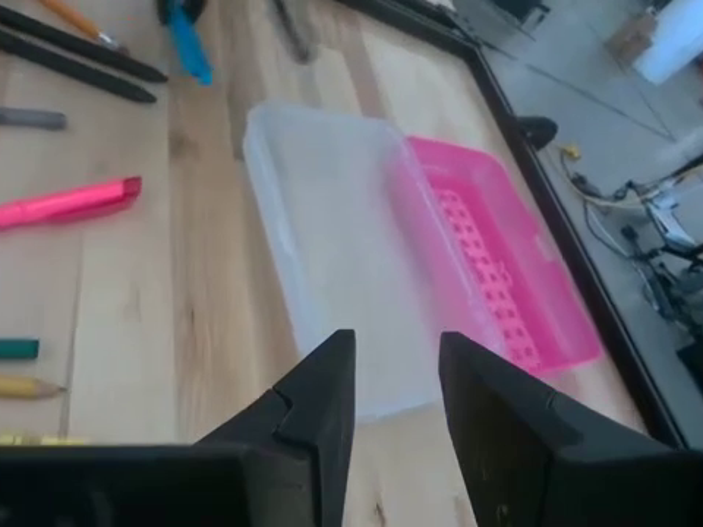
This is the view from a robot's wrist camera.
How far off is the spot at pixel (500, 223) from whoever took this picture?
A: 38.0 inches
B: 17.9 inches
B
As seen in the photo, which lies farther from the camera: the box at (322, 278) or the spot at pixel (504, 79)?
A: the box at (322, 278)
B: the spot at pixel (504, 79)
B
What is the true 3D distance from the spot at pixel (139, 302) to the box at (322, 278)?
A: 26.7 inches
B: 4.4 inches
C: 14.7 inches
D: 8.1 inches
B
